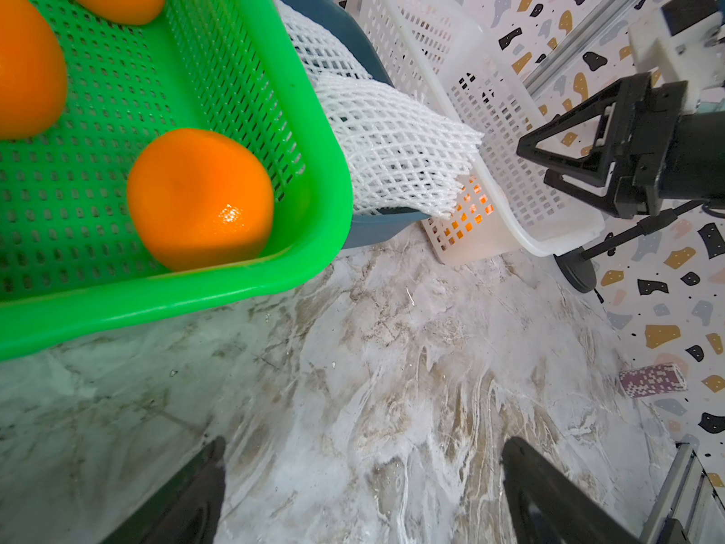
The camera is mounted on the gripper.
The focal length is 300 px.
Q1. farther from camera: the surface at x=511, y=88 than the surface at x=165, y=462?
A1. Yes

Q2. farther from camera: the surface at x=198, y=193 than the surface at x=366, y=373?
A2. No

Q3. farther from camera: the surface at x=702, y=483 than the surface at x=404, y=423?
A3. Yes

Q4. Any idea how far the surface at x=366, y=373 is from the surface at x=165, y=462? In inches, please. Just the number.
A4. 5.2

Q5. Could you estimate how far the surface at x=354, y=300 is from the camera? In inches, please. Just the number.
A5. 10.1

Q6. distance the surface at x=404, y=423 and the surface at x=354, y=300
In inches, please. Just the number.
A6. 3.9

